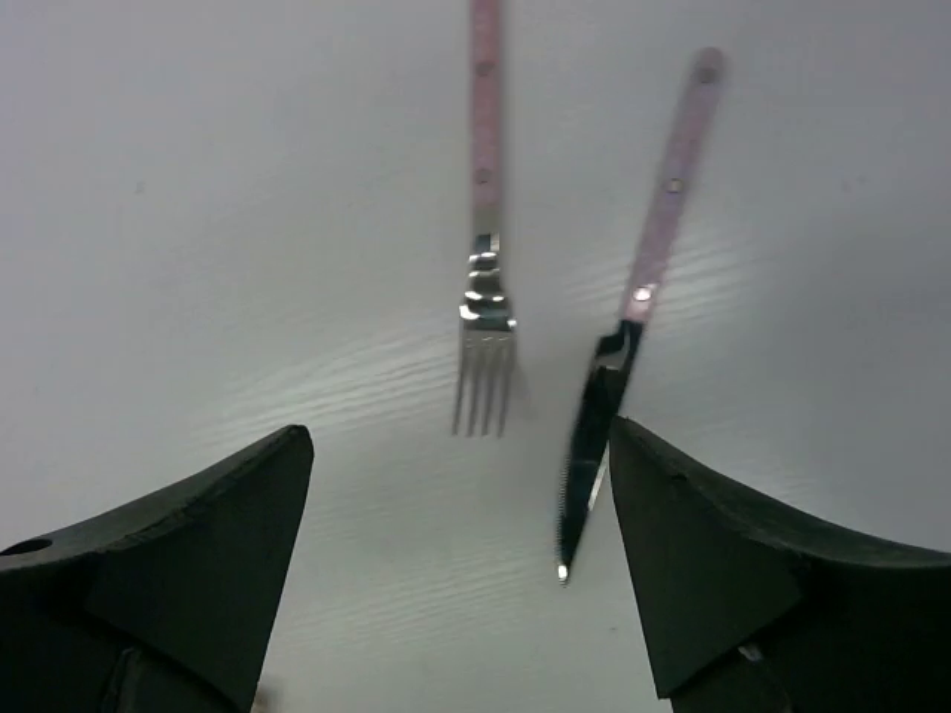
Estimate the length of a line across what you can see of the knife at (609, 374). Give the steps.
Actual span ≈ 22.3 cm
Edges: (555, 556), (709, 48)
Apparent span = √((709 − 555)² + (556 − 48)²) = 531 px
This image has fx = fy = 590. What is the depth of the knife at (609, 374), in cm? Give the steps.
Depth = focal length × actual span / apparent span = 590 × 22.3 / 531 = 24.8 cm
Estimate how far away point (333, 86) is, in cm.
27.1
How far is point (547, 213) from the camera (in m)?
0.25
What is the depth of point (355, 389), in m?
0.28
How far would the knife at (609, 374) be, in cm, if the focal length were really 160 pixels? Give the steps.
Depth = focal length × actual span / apparent span = 160 × 22.3 / 531 = 6.7 cm
